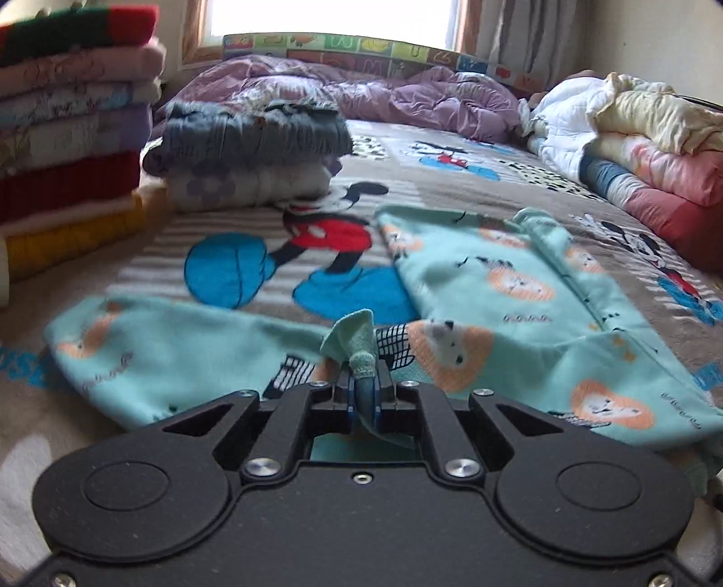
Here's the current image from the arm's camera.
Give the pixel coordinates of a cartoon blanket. (252, 230)
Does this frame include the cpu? no
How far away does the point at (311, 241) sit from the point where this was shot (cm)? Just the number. 31.9
